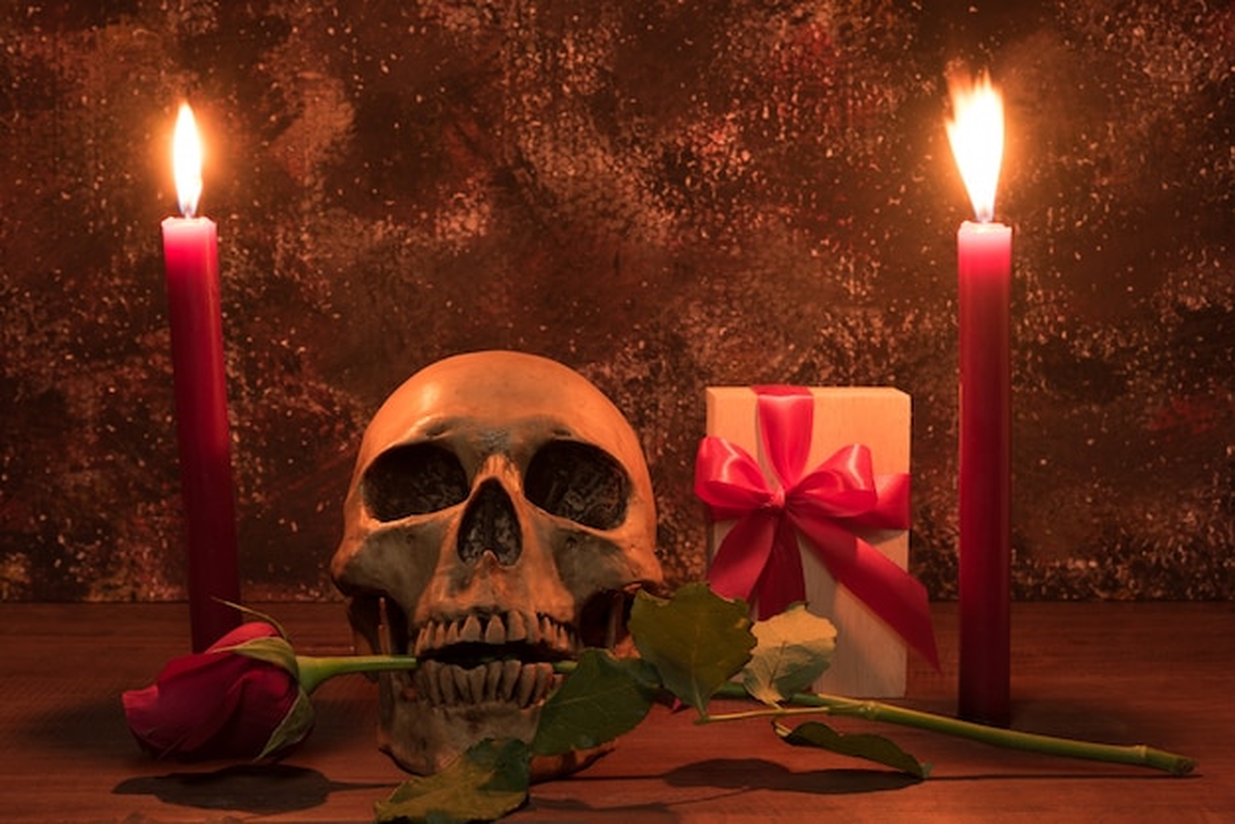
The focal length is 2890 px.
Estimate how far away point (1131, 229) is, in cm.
144.7
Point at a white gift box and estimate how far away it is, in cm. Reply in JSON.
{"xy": [829, 600], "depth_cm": 132.9}
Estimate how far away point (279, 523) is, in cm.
148.8
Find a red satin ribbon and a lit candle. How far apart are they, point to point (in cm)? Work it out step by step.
Red satin ribbon: pixel (807, 517), depth ≈ 131.7 cm
Lit candle: pixel (983, 407), depth ≈ 125.0 cm
Difference across the image ≈ 8.7 cm
Depth difference = 131.7 − 125.0 = 6.7 cm
Total distance = √(difference across the image² + depth difference²) = √(8.7² + 6.7²) = 11.0 cm
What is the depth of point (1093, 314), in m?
1.455
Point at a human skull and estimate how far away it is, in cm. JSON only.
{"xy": [490, 549], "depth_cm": 126.3}
